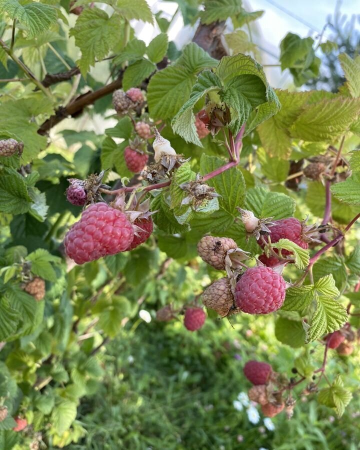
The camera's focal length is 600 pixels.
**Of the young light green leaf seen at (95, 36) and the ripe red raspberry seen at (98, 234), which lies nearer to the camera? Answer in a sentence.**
Looking at the young light green leaf seen at (95, 36) and the ripe red raspberry seen at (98, 234), what sits nearer the lens is the ripe red raspberry.

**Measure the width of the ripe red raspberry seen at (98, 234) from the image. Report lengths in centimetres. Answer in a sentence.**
The ripe red raspberry seen at (98, 234) measures 2.0 centimetres across.

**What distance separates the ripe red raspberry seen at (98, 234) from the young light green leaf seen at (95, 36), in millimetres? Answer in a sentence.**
The direct distance between the ripe red raspberry seen at (98, 234) and the young light green leaf seen at (95, 36) works out to 167 millimetres.

